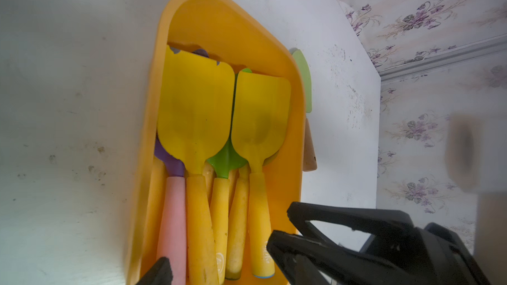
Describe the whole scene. An orange-yellow bin sits on a whitish surface with a few dark specks, holding yellow spatulas along with pink, purple and green utensils. Black gripper fingers reach in from the lower right. Beyond the surface, there is a pale background with a floral pattern.
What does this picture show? A black gripper is beside an orange-yellow bin holding colourful spatula-like utensils on a pale surface.
Distance from the jaw tips to the pink handle at (173, 227) along the approach axis? Reply in plain English. I'd say 5.4cm.
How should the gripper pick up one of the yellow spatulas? Close the fingers around its long handle and lift it clear of the other utensils.
How far across, left or right, is the pink handle at (173, 227) from the jaws? Reply in plain English. 5.4cm left or so.
